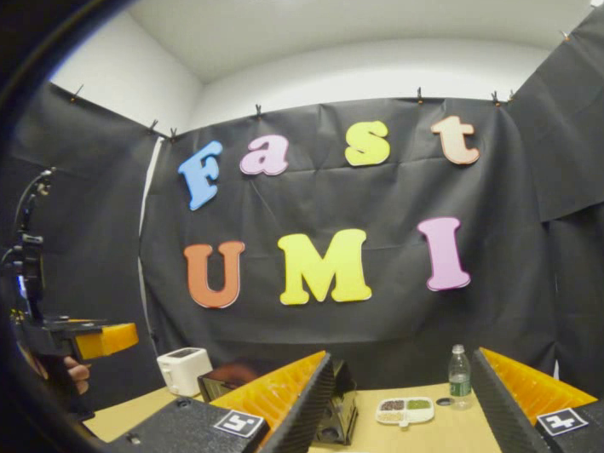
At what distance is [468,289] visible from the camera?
0.84 meters

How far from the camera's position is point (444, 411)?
0.49 m

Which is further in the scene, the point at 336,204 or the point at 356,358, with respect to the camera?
the point at 336,204

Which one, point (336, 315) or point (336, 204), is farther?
point (336, 204)

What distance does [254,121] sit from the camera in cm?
137.6

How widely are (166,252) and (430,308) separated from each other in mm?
1241

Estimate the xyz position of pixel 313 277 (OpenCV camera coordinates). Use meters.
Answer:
(0.038, 0.220, 1.046)

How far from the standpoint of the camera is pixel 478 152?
0.97m

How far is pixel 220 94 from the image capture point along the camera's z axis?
1995mm

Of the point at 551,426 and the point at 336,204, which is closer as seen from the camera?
the point at 551,426

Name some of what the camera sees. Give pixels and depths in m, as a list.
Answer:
- small dark cap [442,401]: 0.547 m

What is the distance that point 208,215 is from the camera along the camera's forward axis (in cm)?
126.8

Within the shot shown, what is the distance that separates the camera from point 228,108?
1847 mm

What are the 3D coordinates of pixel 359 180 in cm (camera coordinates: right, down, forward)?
(23.1, -21.8, 111.6)

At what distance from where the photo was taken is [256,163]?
1256mm

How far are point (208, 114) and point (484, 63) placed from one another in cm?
207.2

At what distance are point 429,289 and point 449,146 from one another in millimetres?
715

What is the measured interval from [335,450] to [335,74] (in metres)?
2.12
